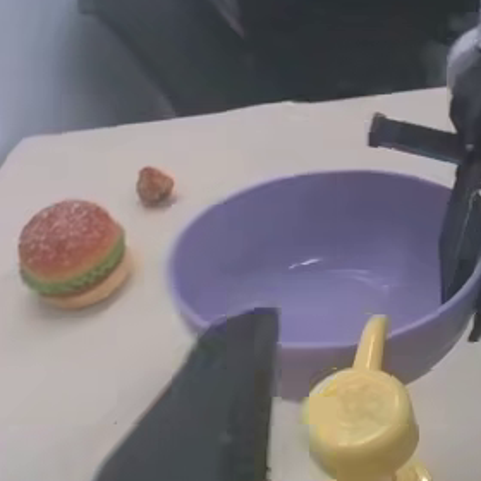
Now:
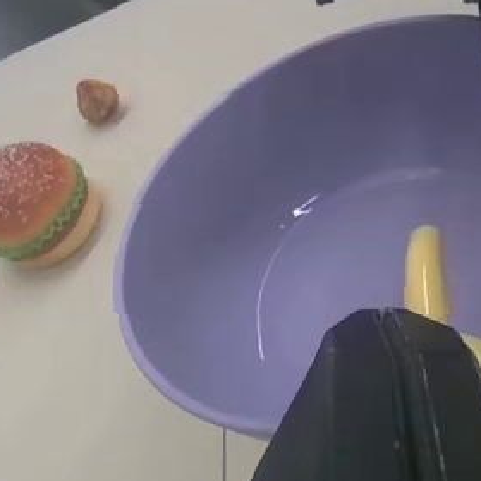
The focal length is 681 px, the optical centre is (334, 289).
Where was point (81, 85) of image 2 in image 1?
[145, 170]
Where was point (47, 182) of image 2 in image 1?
[94, 239]
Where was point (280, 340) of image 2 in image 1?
hidden
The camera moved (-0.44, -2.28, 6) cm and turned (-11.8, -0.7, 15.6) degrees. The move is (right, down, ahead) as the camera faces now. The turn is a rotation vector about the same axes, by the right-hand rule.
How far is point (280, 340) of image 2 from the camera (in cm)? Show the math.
Same point in image 1: hidden, so can't triangulate
Estimated depth ≈ 20.1 cm
